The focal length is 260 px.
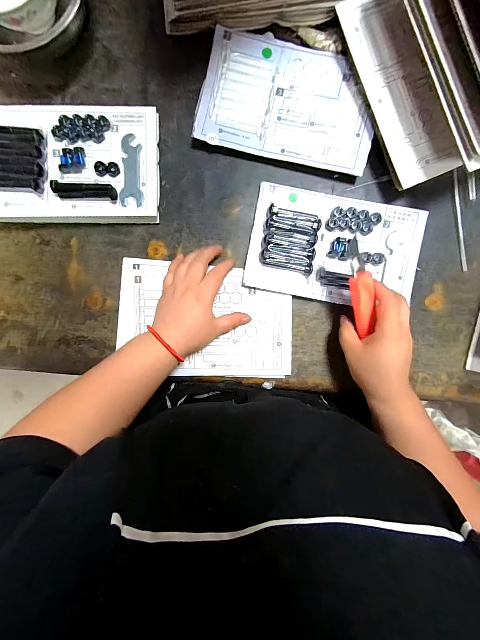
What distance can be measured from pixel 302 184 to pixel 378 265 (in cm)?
15.8

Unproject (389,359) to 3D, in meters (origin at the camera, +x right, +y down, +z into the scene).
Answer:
(0.176, 0.046, 0.309)

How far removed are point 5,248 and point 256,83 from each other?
1.417 ft

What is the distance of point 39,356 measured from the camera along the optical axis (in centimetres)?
39.8

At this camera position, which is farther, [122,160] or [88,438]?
[122,160]

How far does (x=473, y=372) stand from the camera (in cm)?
38.2

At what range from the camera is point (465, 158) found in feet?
0.984

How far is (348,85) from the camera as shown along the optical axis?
0.355 m

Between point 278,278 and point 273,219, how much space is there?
0.264ft

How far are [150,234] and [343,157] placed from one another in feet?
0.953

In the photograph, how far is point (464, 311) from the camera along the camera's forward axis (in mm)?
380

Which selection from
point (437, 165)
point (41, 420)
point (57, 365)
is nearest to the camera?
point (41, 420)

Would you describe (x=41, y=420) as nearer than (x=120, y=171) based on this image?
Yes

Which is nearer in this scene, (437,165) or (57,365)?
(437,165)

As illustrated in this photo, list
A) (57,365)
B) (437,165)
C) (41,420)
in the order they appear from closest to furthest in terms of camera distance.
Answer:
1. (41,420)
2. (437,165)
3. (57,365)

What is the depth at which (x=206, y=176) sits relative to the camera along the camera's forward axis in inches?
14.86

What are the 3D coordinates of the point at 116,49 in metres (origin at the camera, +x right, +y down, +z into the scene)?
(-0.174, -0.381, 0.370)

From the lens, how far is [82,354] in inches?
15.68

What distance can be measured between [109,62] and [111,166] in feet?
0.520

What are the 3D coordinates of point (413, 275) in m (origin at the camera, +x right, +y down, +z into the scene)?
(0.247, -0.063, 0.374)

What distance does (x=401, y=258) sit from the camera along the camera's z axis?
0.374m

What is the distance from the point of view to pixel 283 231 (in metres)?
0.362

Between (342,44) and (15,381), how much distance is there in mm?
1628
